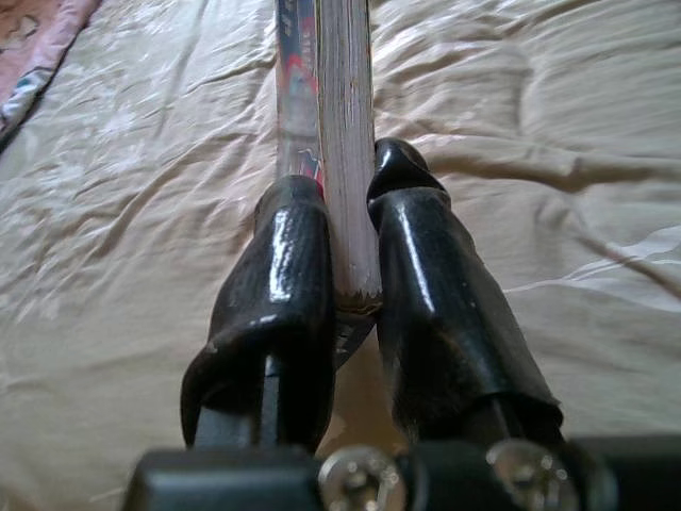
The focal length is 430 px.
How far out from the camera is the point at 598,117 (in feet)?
1.00

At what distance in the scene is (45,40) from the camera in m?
0.86

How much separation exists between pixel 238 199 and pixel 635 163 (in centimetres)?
32.2

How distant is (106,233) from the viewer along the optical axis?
1.561 ft

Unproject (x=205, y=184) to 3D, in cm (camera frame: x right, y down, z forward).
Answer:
(-13.9, -7.0, 45.0)

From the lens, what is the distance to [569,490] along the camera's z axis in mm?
54

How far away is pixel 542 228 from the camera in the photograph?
277 mm

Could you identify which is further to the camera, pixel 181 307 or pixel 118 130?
pixel 118 130

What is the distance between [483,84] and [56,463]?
47.3cm

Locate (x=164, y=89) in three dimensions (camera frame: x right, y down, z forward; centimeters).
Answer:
(-25.1, -23.4, 61.5)

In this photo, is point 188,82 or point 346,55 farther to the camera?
point 188,82

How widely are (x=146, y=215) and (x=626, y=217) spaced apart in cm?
43.8

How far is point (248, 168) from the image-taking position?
1.423 feet

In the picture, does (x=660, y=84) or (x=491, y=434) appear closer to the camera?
(x=491, y=434)

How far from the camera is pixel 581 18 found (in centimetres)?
36.7

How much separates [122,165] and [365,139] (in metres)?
0.55

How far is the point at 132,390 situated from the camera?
0.34 m

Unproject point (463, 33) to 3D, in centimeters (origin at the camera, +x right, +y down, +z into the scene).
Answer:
(12.6, -21.6, 41.8)

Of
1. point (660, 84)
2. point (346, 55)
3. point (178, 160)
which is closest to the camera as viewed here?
point (346, 55)

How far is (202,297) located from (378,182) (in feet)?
1.03

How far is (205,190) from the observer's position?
444 mm

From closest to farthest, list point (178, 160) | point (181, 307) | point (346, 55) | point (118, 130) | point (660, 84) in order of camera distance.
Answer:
point (346, 55), point (660, 84), point (181, 307), point (178, 160), point (118, 130)

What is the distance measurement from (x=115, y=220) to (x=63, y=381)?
18.4 cm
